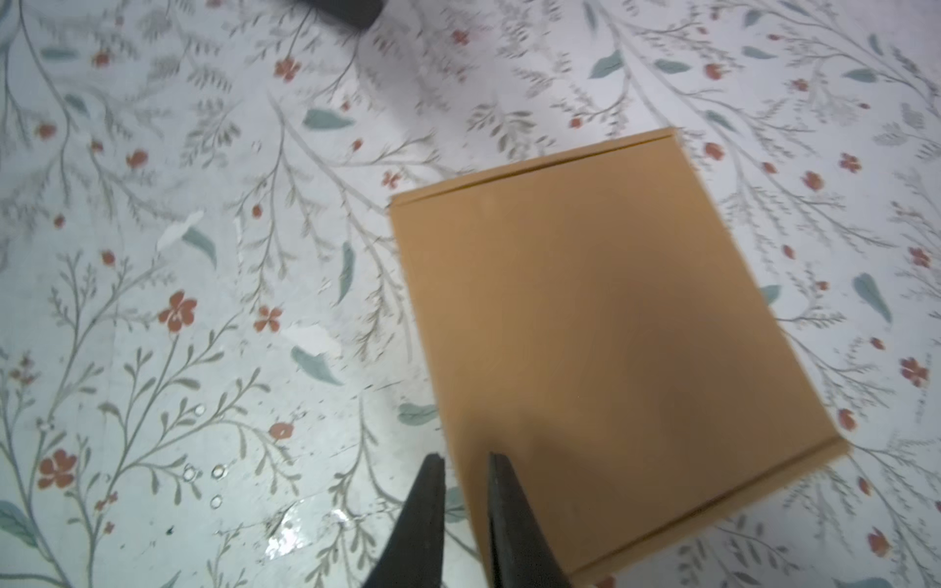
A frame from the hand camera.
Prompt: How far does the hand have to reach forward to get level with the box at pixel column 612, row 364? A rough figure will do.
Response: Approximately 5 cm.

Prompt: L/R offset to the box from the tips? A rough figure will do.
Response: About 6 cm right.

